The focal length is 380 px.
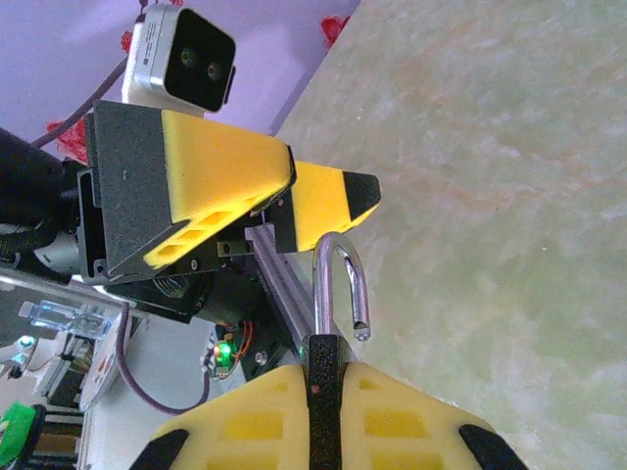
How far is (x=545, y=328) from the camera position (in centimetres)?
20.8

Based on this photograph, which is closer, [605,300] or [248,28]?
[605,300]

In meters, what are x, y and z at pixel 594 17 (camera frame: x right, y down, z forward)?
(0.191, -0.150, 0.259)

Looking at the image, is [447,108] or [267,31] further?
[267,31]

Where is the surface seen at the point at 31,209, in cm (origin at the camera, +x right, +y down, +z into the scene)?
(-14.4, -1.3, 19.1)

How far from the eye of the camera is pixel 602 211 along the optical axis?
209mm

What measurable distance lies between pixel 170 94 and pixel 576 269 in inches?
9.16

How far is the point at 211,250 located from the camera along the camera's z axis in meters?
0.195

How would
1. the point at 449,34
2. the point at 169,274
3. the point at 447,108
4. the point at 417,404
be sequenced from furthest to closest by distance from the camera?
the point at 449,34 > the point at 447,108 > the point at 169,274 > the point at 417,404

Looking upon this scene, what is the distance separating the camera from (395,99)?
399 mm

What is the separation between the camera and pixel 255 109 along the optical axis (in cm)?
66.7

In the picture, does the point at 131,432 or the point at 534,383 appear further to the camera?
the point at 131,432

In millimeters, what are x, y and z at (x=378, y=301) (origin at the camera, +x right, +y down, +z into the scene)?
(51, 53, 309)

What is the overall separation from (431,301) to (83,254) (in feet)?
0.711

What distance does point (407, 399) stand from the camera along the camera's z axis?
0.073 metres

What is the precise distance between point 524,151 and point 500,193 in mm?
33

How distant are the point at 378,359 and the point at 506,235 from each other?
12.8 centimetres

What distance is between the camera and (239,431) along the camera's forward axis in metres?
0.068

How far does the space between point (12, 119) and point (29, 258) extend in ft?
1.427

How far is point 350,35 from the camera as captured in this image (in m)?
0.541

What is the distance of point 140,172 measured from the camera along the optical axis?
0.118 meters

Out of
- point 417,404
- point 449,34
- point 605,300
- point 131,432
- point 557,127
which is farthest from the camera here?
point 131,432

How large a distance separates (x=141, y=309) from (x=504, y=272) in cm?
30.9
